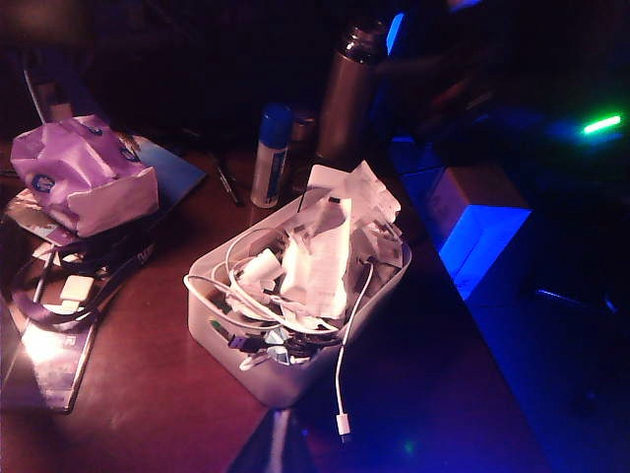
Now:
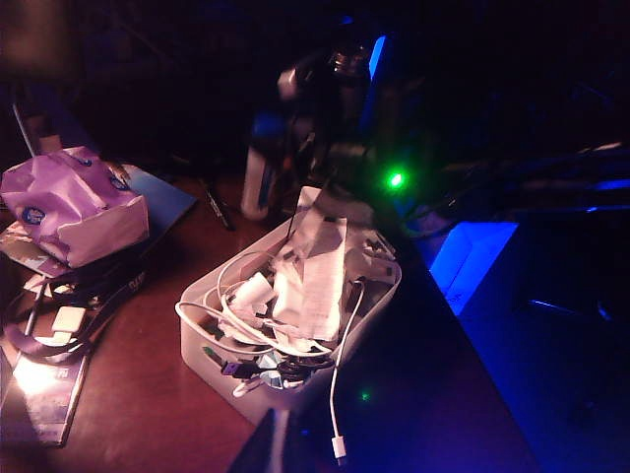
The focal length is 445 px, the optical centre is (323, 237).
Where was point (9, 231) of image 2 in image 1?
[18, 198]
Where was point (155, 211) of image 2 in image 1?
[164, 183]
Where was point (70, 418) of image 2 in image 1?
[77, 385]
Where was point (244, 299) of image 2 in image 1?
[252, 274]
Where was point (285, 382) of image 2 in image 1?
[292, 358]
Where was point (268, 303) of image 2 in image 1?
[276, 279]
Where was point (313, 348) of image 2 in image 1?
[320, 326]
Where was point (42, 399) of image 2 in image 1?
[50, 366]
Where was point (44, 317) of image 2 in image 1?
[53, 285]
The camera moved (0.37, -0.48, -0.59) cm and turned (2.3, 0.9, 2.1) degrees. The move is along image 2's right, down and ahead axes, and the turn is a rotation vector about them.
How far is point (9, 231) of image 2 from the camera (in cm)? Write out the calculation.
Match in image 1: (18, 198)
Lens distortion: small
Corrected for the turn = (18, 198) rotated by (-2.3, -0.9, -2.1) degrees = (7, 227)
Shift in y = 227 - 231 = -4 px, too small to triangulate
Depth by eye ≈ 52.9 cm
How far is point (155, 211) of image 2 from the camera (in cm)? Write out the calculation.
Match in image 1: (164, 183)
Lens distortion: small
Corrected for the turn = (164, 183) rotated by (-2.3, -0.9, -2.1) degrees = (155, 207)
Shift in y = 207 - 211 = -4 px, too small to triangulate
Depth by eye ≈ 61.2 cm
